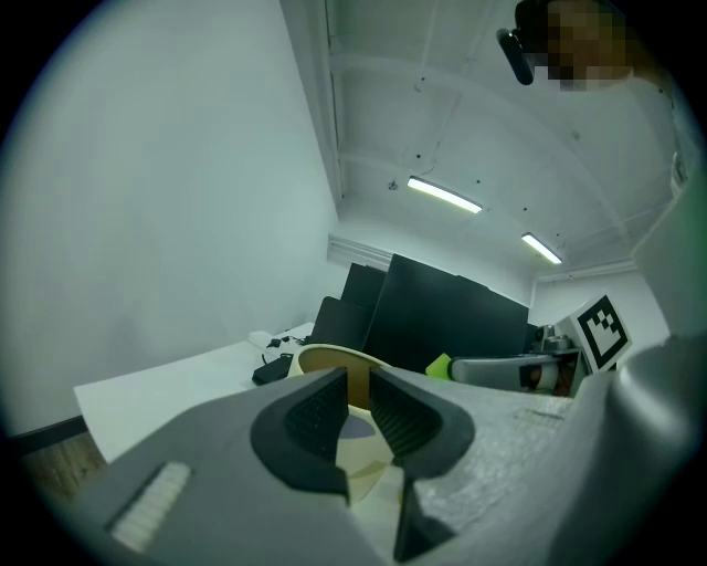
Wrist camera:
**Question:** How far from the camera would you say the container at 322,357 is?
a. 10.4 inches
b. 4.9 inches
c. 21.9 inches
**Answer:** a. 10.4 inches

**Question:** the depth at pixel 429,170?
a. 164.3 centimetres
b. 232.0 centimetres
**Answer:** b. 232.0 centimetres

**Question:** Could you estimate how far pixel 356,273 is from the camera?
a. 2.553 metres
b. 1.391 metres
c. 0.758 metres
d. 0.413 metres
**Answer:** c. 0.758 metres

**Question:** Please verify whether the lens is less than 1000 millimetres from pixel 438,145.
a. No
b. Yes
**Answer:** a. No

